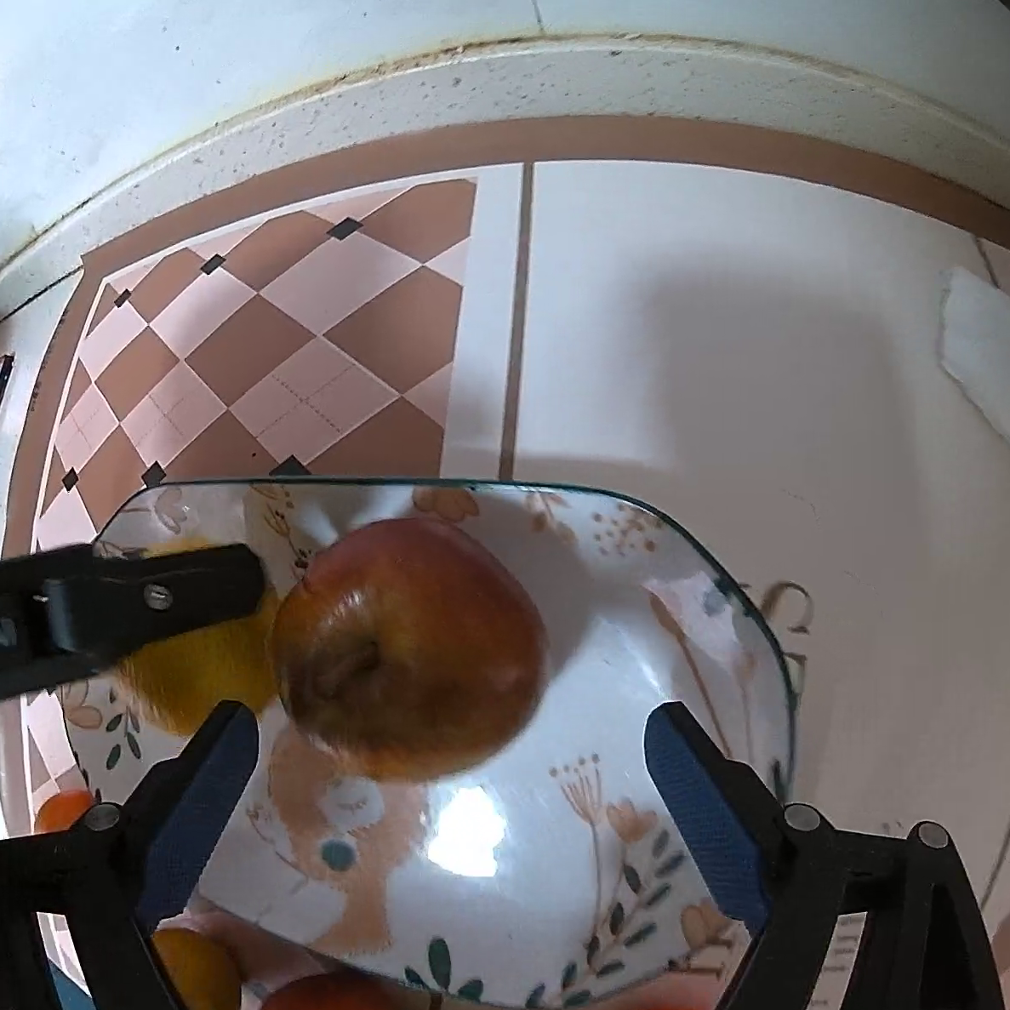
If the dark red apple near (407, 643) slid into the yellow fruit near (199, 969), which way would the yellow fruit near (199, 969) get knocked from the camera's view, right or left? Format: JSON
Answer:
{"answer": "left"}
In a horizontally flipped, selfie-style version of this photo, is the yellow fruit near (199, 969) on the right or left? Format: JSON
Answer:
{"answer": "right"}
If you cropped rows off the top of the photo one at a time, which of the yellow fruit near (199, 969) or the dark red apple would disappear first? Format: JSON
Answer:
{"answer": "the dark red apple"}
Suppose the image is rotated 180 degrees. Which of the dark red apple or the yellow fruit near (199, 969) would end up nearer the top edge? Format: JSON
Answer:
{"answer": "the yellow fruit"}
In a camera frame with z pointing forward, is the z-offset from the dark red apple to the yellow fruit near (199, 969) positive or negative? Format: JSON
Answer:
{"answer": "positive"}
